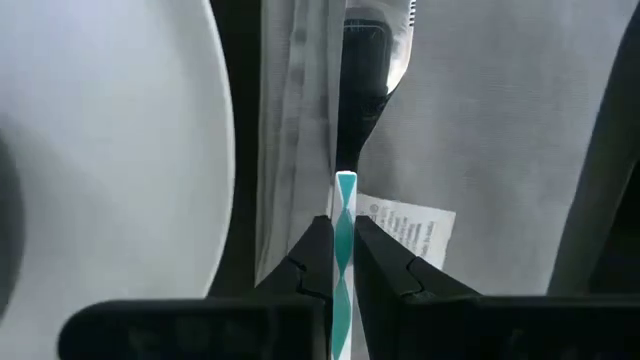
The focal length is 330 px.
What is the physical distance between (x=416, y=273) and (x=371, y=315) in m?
0.02

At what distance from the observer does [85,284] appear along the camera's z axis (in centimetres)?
13.0

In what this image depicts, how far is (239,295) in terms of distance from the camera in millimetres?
137

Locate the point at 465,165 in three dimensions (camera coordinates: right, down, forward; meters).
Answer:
(0.056, -0.005, 0.124)

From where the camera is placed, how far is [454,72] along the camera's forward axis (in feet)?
0.38

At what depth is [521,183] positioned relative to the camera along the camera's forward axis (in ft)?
0.42

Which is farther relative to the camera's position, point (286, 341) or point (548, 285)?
point (548, 285)

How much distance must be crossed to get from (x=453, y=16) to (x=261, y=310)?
0.12 m

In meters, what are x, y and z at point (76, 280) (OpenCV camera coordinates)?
(-0.098, 0.041, 0.129)

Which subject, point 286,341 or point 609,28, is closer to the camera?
point 286,341

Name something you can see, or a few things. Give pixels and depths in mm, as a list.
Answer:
- thin teal-and-white utensil handle (344, 249): 105 mm
- plate (120, 150): 114 mm

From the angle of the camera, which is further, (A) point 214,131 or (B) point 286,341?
(A) point 214,131

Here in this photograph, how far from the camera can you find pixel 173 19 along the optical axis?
99 mm

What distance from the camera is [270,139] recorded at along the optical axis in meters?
0.12

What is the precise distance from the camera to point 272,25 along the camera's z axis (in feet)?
0.35

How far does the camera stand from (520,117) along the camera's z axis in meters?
0.12

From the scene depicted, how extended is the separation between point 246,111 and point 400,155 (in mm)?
59

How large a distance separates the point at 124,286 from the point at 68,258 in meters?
0.02
